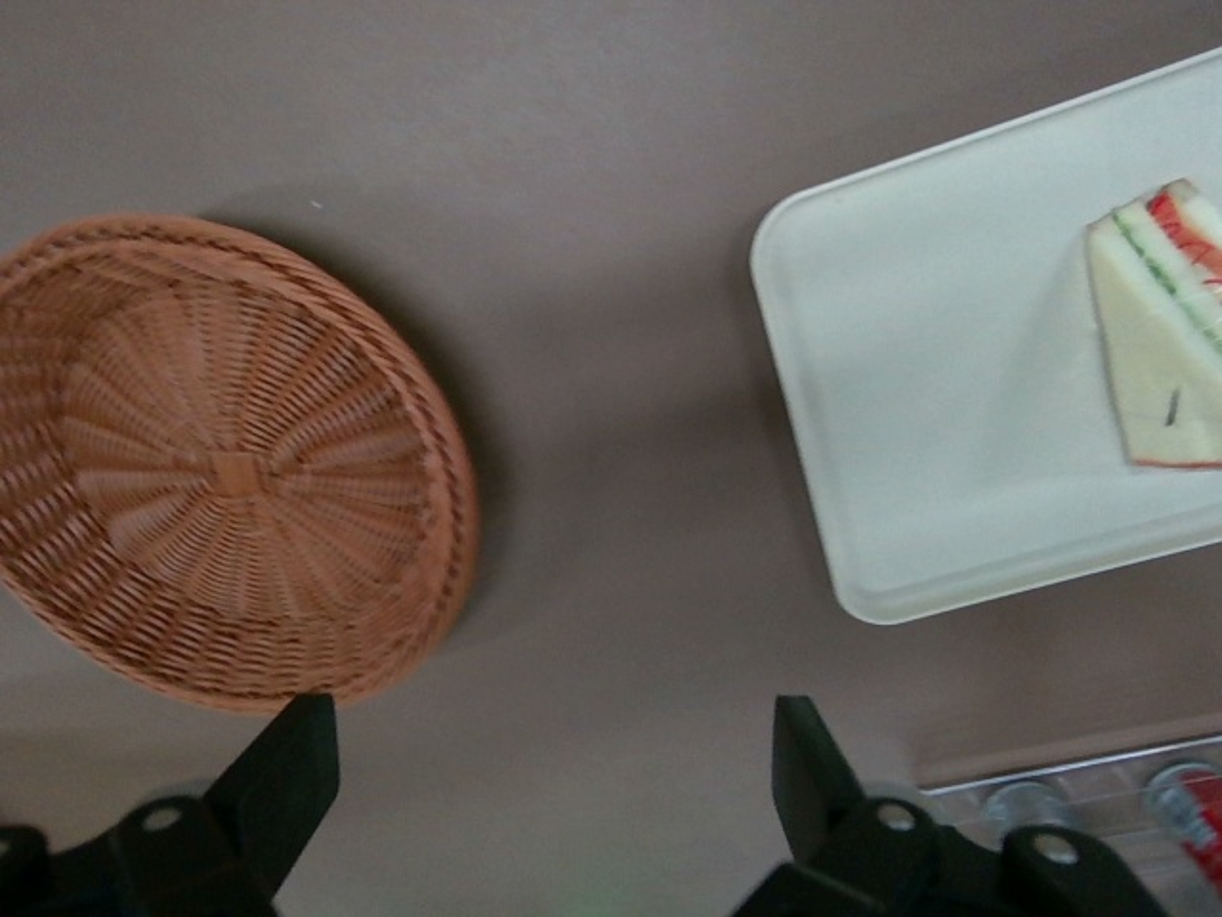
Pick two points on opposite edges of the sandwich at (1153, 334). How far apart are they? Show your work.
Physical span ≈ 14.1 cm
Edge pixels: (1153, 195), (1153, 465)
Apparent span = 465 − 195 = 270 px
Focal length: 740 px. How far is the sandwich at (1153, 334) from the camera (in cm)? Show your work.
Depth = focal length × physical span / apparent span = 740 × 14.1 / 270 = 38.6 cm
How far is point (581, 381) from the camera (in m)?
0.418
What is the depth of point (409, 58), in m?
0.359
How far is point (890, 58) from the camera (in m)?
0.350
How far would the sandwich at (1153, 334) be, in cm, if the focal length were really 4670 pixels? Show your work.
Depth = focal length × physical span / apparent span = 4670 × 14.1 / 270 = 243.9 cm
